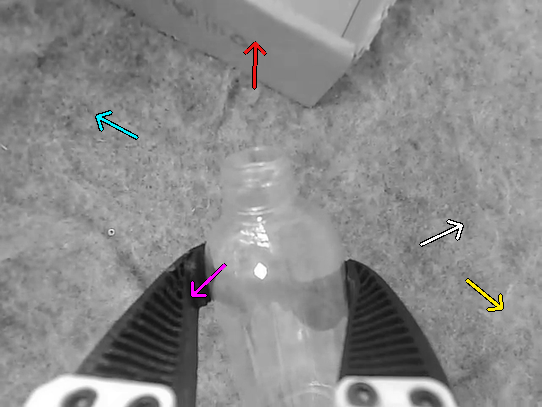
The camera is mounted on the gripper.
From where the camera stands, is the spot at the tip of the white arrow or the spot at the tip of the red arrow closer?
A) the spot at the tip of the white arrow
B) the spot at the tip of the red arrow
B
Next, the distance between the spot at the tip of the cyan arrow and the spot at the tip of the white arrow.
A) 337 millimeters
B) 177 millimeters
B
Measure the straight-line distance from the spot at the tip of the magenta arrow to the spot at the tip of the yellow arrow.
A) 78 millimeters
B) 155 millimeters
B
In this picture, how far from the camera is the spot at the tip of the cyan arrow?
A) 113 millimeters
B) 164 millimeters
B
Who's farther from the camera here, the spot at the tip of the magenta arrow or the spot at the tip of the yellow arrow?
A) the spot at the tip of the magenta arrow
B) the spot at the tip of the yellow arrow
B
